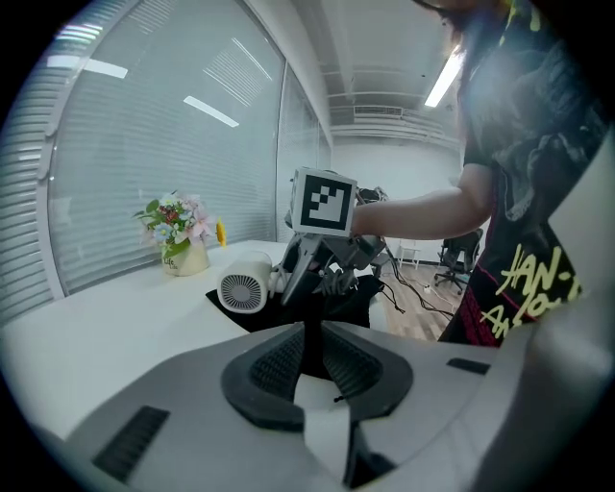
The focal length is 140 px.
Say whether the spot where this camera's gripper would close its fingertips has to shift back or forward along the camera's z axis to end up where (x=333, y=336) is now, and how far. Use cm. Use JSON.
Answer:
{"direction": "back", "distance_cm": 2.2}

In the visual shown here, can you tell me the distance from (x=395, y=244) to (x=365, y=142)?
2364mm

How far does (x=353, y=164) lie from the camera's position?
2780 mm

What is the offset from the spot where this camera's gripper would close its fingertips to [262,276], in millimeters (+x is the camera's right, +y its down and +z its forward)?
(-71, -15, 80)

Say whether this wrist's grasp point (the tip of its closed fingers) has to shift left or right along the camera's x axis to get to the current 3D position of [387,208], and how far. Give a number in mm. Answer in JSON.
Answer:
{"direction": "right", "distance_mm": 104}

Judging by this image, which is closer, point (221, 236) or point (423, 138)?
point (221, 236)

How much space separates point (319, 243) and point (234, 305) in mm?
145

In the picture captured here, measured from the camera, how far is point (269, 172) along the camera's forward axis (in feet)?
2.914

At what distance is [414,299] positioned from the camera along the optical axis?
1.625m

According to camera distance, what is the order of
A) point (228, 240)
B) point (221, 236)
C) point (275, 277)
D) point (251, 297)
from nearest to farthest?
1. point (251, 297)
2. point (275, 277)
3. point (221, 236)
4. point (228, 240)

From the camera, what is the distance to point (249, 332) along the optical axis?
0.159 m

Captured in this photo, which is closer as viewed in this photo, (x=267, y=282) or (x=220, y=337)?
(x=220, y=337)

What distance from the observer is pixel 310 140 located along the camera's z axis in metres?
1.574

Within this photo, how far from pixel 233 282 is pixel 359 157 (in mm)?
3432

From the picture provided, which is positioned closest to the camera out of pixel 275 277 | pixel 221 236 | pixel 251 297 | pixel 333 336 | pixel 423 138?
pixel 333 336

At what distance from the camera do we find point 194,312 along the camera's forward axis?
174mm

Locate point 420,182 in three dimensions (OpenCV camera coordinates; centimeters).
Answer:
(233.9, -139.4, 246.3)

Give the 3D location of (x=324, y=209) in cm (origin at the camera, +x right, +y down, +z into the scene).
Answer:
(1.5, -3.9, 14.3)

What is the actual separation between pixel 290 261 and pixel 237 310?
11.6cm

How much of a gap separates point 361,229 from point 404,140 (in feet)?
12.156

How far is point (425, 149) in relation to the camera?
2.264 m

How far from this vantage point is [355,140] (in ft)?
8.721

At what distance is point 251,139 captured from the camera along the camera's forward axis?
0.672 meters

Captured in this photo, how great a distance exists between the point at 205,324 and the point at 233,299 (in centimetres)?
5.4

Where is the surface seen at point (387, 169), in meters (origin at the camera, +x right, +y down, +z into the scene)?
(1.643, -1.651, 2.612)

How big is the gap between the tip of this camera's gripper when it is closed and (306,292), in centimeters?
8.1

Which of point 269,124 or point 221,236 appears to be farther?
point 269,124
